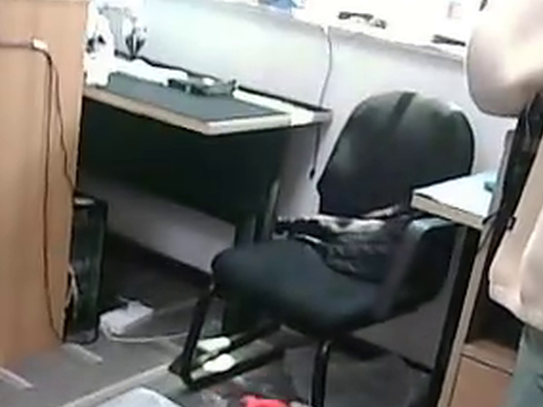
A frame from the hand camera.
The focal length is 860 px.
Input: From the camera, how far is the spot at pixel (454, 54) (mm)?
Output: 2285 millimetres
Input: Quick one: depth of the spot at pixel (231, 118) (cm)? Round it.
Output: 220 centimetres
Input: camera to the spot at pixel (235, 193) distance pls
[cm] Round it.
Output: 245 centimetres
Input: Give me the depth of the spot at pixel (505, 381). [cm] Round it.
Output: 129 centimetres
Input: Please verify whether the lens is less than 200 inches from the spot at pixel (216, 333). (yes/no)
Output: yes
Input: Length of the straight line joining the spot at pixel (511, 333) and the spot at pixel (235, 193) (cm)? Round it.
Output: 122 centimetres
